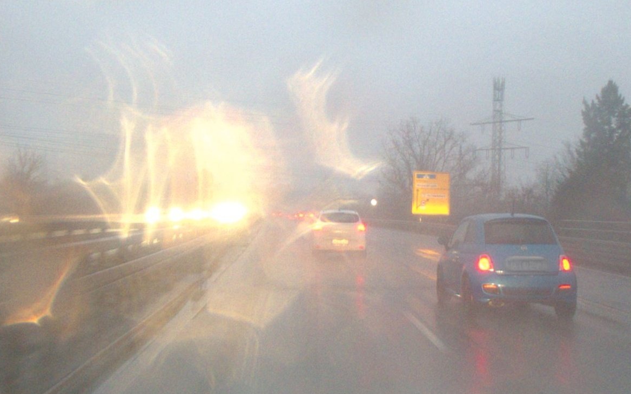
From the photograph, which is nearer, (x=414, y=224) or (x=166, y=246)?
(x=166, y=246)

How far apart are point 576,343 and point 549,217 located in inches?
64.9

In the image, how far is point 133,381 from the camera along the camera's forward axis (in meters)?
7.62

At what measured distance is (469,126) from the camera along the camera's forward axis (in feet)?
231

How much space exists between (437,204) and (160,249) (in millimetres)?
54554

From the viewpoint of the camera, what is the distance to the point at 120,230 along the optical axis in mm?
21501

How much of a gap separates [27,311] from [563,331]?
6987mm

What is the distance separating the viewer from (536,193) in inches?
462

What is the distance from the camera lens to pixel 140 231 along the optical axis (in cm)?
2334

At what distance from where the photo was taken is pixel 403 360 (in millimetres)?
70138

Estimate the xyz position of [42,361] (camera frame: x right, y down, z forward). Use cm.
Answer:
(-251, 144, 805)

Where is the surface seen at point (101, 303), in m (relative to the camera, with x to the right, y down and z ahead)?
(-3.05, 1.44, 12.44)

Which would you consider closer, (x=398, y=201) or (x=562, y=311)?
(x=562, y=311)

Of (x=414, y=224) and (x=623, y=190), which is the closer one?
(x=623, y=190)

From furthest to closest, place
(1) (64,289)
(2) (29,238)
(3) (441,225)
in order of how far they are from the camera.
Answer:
(3) (441,225)
(2) (29,238)
(1) (64,289)

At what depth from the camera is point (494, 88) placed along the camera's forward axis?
6981 cm

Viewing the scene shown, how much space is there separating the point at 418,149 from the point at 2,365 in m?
64.4

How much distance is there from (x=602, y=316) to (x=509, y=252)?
1445 mm

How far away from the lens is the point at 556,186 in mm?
11682

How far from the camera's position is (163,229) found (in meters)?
52.1

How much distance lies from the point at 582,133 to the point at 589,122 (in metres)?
0.17

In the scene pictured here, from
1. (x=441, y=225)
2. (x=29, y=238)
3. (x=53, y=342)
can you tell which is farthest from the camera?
(x=441, y=225)

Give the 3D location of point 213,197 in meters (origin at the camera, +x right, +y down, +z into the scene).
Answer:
(-4.05, 0.04, 34.75)
